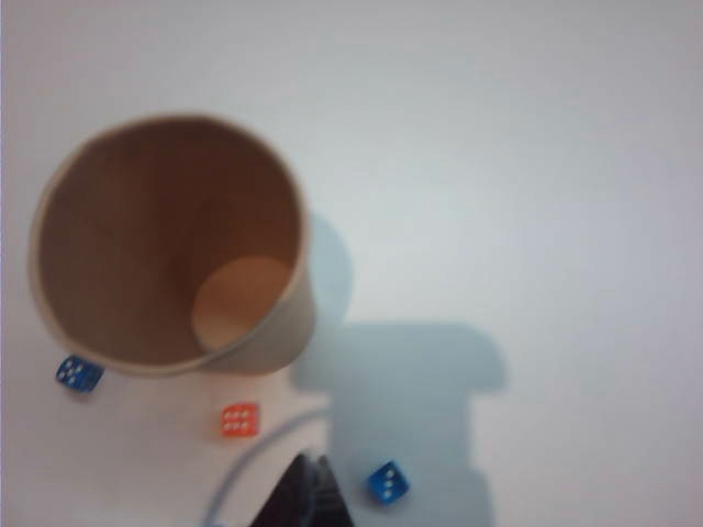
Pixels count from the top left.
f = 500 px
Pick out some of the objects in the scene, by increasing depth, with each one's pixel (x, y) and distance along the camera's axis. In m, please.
- blue die: [388, 483], 0.181 m
- beige cup: [168, 245], 0.186 m
- red die: [236, 419], 0.192 m
- blue die: [75, 372], 0.201 m

